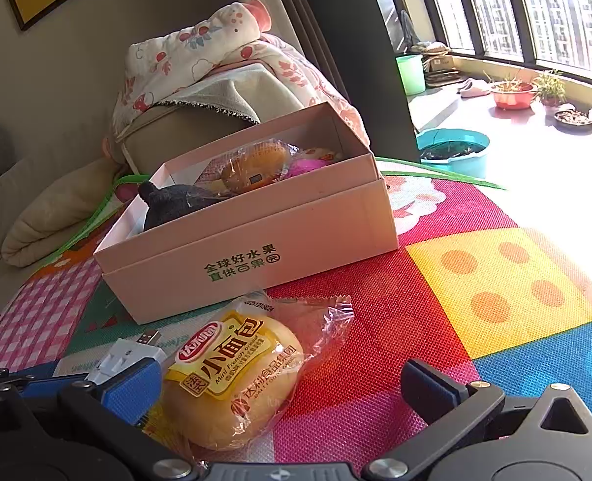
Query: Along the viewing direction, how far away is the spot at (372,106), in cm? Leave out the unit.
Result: 102.8
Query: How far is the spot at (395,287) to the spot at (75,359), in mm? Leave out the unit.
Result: 252
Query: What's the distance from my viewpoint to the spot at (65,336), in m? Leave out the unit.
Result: 0.286
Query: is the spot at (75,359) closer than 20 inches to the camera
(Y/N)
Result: Y
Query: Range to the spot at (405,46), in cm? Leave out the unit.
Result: 307.5
